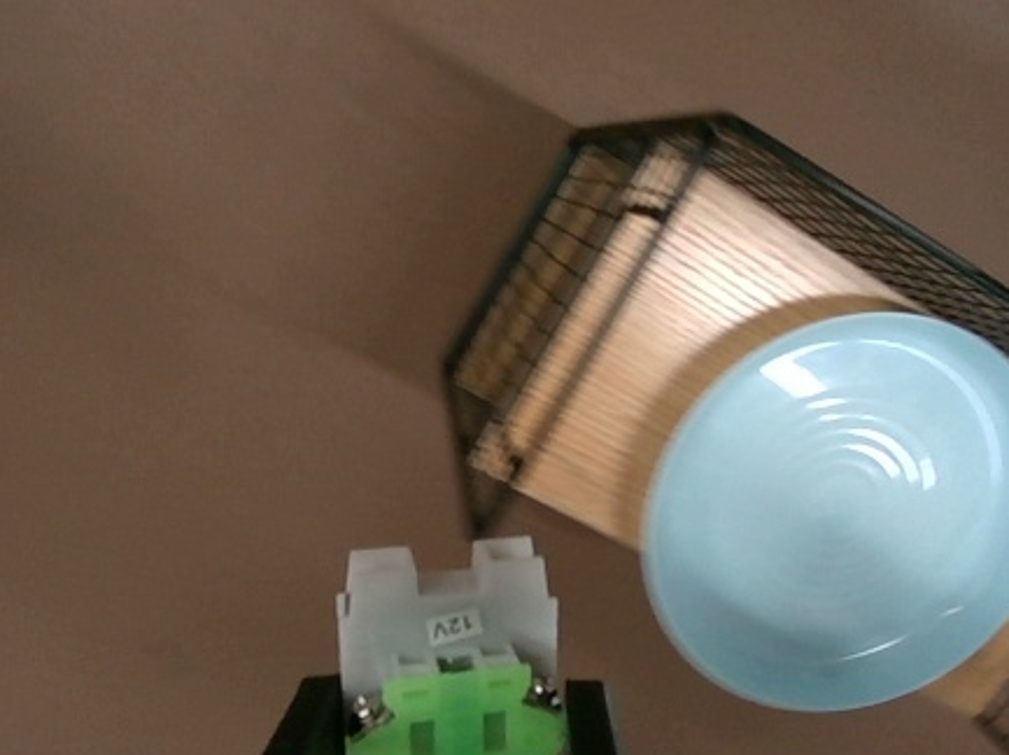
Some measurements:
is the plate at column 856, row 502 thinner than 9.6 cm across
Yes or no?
No
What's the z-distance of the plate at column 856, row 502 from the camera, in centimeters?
40.5
